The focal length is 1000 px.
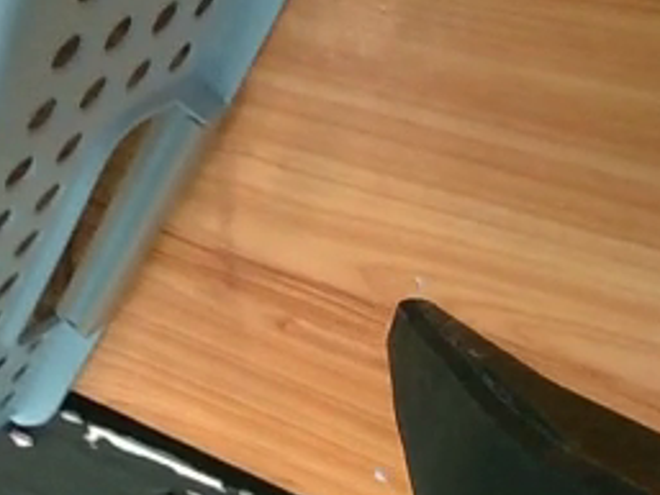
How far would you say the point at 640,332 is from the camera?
220 millimetres

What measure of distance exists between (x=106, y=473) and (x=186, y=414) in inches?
1.81

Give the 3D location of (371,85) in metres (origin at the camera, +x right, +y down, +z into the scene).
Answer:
(0.008, -0.035, 0.220)

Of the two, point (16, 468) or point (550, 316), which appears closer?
point (550, 316)

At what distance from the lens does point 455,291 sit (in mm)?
233

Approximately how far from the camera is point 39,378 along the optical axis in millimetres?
296

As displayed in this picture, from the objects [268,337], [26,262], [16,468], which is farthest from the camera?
[16,468]

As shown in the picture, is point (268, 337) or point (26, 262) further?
point (268, 337)

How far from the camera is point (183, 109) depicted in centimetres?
22.5

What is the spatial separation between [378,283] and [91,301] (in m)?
0.079

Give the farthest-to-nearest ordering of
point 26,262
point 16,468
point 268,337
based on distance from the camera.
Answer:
point 16,468 → point 268,337 → point 26,262

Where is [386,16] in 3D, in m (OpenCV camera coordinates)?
(0.011, -0.049, 0.211)

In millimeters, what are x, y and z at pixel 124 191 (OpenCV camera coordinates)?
(-51, -14, 242)

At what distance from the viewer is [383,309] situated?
0.243 m

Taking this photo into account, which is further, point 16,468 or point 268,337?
point 16,468

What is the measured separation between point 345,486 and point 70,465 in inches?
3.89

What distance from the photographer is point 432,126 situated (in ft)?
0.717

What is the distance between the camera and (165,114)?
22.5cm

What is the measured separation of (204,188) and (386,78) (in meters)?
0.058

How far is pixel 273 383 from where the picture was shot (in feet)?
0.878

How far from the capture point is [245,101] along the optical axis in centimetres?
23.4

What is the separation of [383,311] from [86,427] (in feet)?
0.382

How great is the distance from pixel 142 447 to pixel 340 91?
5.37 inches
